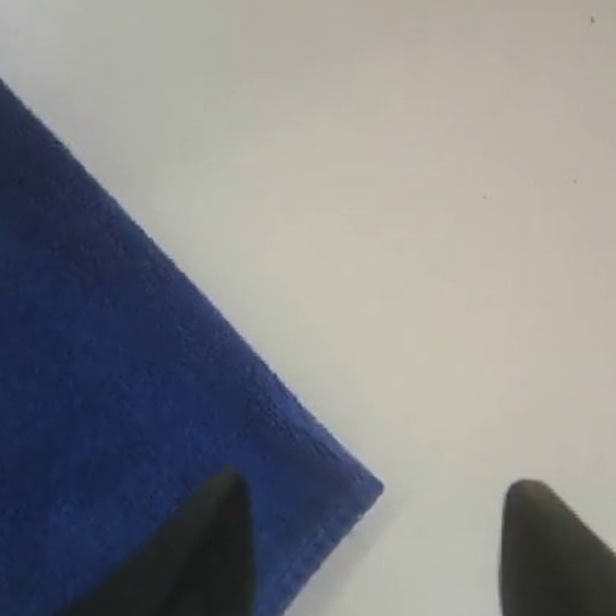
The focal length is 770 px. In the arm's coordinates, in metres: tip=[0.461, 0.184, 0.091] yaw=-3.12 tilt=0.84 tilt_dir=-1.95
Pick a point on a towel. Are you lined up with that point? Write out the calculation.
Towel: pixel (68, 387)
Going straight down, the gripper lands at: (230, 583)
Gap right in the image ≈ -0.045 m
Gap up in the image ≈ 0.041 m
Image right, in the arm's axes = (cos(yaw), sin(yaw)) = (cos(-3.12), sin(-3.12)) = (-1.000, -0.022)
Image up, in the arm's axes = (-sin(yaw), cos(yaw)) = (0.022, -1.000)
Move = gap right × image right + gap up × image up = -0.045 × (-1.000, -0.022) + 0.041 × (0.022, -1.000) = (0.046, -0.040) m
New position = tip + move = (0.461, 0.184) + (0.046, -0.040) = (0.507, 0.144) m
Distance to move = √(0.046² + (-0.040)²) = 0.061 m
Lined up (within 0.02 m)? 0.061 ≥ 0.02, so no
